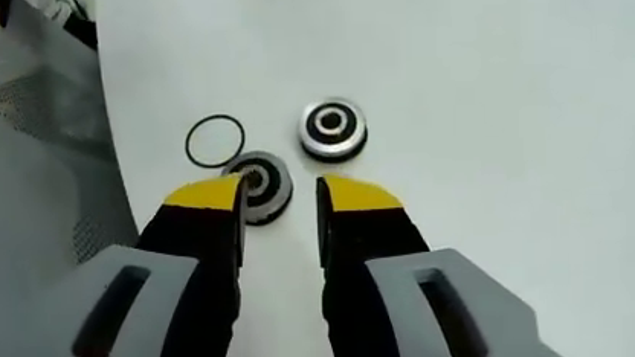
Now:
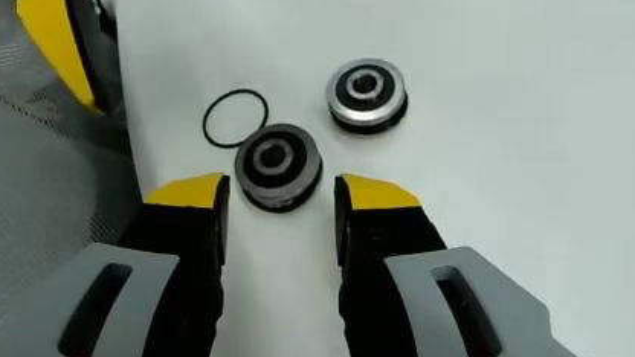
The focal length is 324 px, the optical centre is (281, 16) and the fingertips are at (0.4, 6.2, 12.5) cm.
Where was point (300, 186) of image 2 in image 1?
[274, 206]
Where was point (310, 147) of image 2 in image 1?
[283, 172]
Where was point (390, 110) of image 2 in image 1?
[352, 143]
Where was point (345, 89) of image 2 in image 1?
[314, 124]
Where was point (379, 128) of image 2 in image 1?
[343, 158]
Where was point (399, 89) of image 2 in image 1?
[360, 126]
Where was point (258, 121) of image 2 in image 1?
[236, 145]
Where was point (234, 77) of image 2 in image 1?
[213, 101]
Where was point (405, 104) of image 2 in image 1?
[365, 138]
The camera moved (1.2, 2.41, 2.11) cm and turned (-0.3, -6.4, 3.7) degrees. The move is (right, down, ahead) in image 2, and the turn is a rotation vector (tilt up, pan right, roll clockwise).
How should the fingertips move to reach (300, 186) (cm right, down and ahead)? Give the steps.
In image 1: (274, 206)
Lens distortion: significant, but it mostly cancels in the depth
Corrected for the turn = (274, 206) rotated by (0.3, 6.4, -3.7) degrees = (323, 204)
Shift in x = 323 - 300 = 23 px
Pixels from centre = 323 - 281 = 42 px
Depth = (focal length · move right - pixels from centre · move ahead) / shift = (324 · 1.2 - 42 · 2.11) / 23 = (388.8 - 88.62) / 23 = 300.18 / 23 = 13.1 cm
Right of the camera ≈ 0.8 cm
Down from the camera ≈ 7.7 cm
Offset = (right, down, depth) - fingertips = (0.8, 7.7, 13.1) - (0.4, 6.2, 12.5) = (0.4, 1.5, 0.6) cm
Between the fingers? maybe
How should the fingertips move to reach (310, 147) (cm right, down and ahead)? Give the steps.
In image 1: (283, 172)
Lens distortion: too large to triangulate
Depth ≈ 14.3 cm
Right of the camera ≈ 1.4 cm
Down from the camera ≈ 6.2 cm
Offset = (right, down, depth) - fingertips = (1.4, 6.2, 14.3) - (0.4, 6.2, 12.5) = (1.0, 0.0, 1.8) cm
Between the fingers? no
